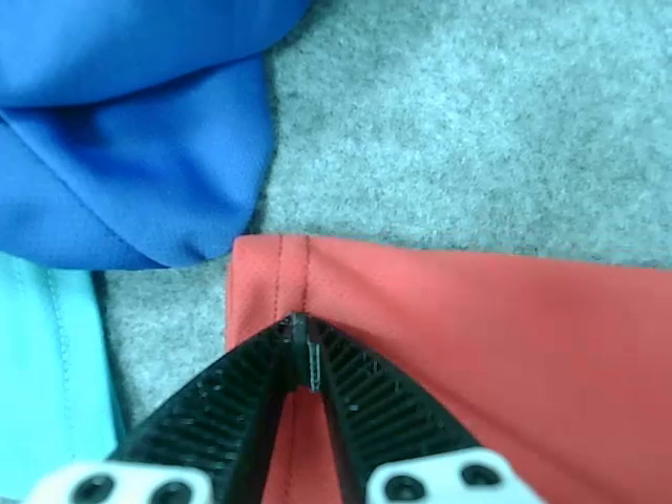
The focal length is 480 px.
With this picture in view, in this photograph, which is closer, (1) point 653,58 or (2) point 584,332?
(2) point 584,332

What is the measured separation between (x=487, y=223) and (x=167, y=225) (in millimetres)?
87

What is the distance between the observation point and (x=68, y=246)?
10.9cm

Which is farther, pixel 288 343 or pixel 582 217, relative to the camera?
pixel 582 217

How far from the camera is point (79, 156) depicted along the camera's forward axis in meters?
0.112

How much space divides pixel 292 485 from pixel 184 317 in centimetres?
5.2

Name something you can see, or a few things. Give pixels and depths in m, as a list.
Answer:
- teal shirt (51, 356): 0.124 m
- blue shirt (127, 137): 0.128 m

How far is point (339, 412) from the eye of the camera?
90 millimetres

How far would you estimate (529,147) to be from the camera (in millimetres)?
140

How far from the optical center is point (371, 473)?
3.00 inches

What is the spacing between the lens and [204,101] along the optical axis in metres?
0.132

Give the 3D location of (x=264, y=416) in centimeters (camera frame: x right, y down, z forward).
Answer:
(-1.2, 3.3, 9.3)

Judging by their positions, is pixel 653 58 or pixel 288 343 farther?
pixel 653 58

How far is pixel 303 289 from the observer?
125mm

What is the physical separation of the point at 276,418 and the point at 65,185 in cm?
7.0

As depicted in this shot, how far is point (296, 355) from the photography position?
117mm

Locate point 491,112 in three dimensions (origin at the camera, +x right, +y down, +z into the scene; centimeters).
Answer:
(4.9, -4.0, 14.1)

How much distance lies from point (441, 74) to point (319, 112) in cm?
3.8
